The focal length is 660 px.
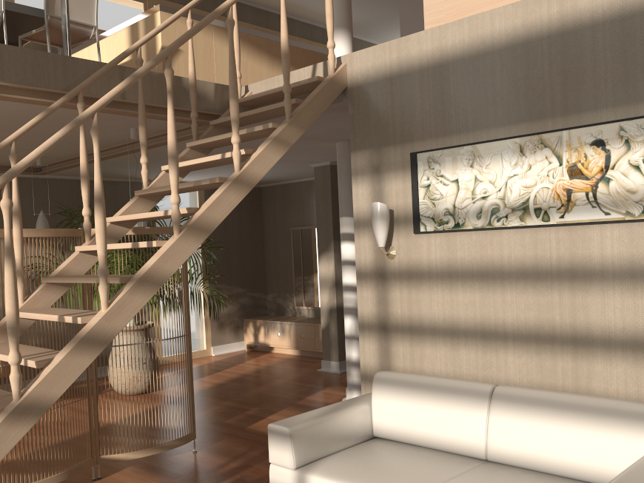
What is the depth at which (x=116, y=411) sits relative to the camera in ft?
19.8

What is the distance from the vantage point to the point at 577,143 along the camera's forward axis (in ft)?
10.8

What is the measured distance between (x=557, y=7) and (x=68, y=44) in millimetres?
2829

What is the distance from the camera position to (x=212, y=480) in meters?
4.13

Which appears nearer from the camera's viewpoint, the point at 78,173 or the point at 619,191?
the point at 619,191

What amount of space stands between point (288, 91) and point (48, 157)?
368cm

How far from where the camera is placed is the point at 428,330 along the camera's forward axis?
155 inches

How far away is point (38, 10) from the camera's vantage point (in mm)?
5187

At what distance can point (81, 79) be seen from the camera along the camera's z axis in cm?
409

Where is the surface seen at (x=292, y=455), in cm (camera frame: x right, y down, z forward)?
(-15, 104, 317)

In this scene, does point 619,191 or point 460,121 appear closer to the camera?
point 619,191

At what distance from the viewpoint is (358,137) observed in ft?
14.0

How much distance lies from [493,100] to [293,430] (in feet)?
6.73

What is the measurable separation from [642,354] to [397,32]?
9.38 m

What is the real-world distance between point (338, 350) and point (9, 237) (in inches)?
203

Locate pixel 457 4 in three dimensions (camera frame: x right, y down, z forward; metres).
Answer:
(0.81, -1.42, 3.98)

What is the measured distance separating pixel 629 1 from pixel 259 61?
13.3ft

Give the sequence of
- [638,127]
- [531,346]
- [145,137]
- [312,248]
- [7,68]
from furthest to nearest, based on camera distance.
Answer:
[312,248]
[145,137]
[7,68]
[531,346]
[638,127]

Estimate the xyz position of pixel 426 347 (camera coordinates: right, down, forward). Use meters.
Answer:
(0.63, 0.64, 3.95)

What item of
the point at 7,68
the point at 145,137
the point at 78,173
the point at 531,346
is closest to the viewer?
the point at 531,346

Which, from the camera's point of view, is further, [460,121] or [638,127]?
[460,121]

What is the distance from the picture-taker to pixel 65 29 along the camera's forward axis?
13.3ft

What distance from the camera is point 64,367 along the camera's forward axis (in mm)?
2828
